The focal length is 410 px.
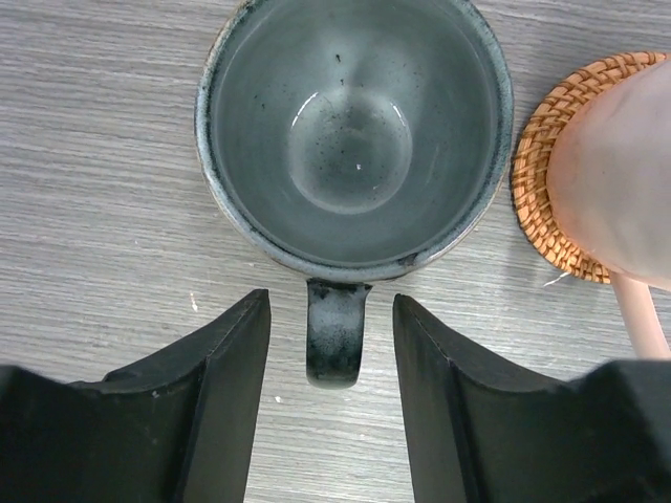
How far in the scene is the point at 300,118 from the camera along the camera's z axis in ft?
0.477

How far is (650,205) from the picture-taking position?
117mm

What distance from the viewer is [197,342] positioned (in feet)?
0.311

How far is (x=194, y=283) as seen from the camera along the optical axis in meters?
0.205

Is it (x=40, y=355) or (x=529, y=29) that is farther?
(x=40, y=355)

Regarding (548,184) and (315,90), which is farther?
(548,184)

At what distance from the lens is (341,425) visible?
0.217 meters

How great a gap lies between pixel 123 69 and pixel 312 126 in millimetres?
107

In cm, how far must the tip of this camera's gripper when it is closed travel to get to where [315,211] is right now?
3.3

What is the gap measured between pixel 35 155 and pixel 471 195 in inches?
8.02

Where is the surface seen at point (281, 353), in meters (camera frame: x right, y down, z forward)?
(-0.028, 0.052, 0.210)

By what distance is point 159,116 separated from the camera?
192mm

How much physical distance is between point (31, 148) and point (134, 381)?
0.186 meters

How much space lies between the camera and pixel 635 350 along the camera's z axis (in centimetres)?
16.3

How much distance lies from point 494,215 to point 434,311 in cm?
5.5

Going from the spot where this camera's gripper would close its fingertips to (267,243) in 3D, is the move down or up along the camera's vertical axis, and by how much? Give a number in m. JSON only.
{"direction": "up", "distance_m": 0.019}

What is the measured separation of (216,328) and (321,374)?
1.46 inches

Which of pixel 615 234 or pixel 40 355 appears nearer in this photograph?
pixel 615 234

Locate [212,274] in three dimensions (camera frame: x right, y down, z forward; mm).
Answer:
(-62, 10, 204)

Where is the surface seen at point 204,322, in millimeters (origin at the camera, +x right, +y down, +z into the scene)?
(-67, 35, 208)

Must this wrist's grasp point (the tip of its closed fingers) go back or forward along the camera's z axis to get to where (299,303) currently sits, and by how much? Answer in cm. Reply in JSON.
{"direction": "forward", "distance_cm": 5.7}

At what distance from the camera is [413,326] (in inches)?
4.32

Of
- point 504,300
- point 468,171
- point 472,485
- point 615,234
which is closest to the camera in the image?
point 472,485

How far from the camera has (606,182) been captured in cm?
13.5

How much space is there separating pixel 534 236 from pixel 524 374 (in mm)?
135

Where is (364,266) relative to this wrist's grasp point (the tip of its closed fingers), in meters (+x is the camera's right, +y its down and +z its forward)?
(0.010, -0.013, -0.043)

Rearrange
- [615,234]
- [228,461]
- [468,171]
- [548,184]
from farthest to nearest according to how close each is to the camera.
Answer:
[548,184] > [615,234] > [468,171] > [228,461]
